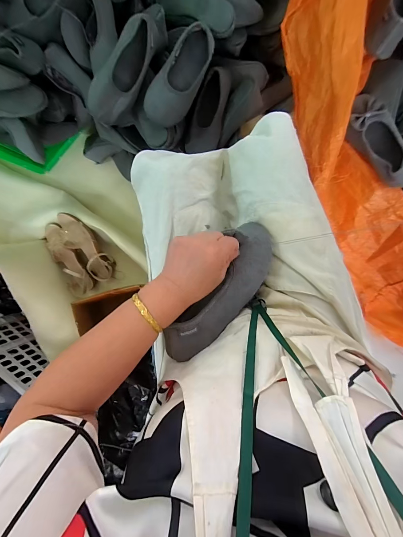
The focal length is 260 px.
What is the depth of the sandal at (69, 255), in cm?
85.6
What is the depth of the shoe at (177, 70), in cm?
60.4
